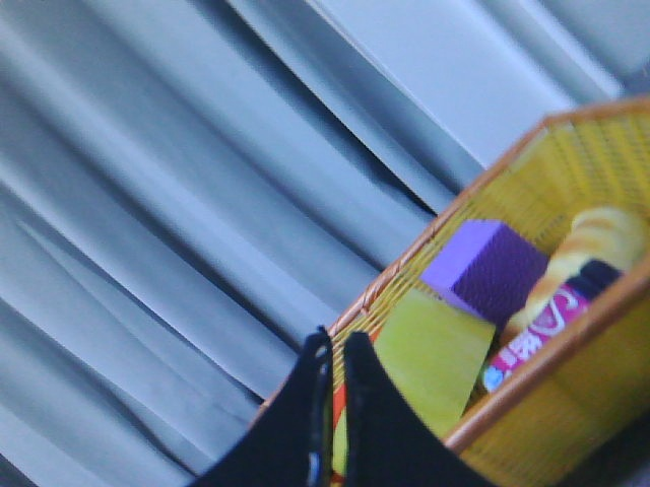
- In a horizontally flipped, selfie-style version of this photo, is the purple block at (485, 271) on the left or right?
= left
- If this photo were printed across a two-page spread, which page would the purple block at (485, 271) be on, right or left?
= right
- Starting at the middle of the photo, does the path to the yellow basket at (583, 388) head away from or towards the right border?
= towards
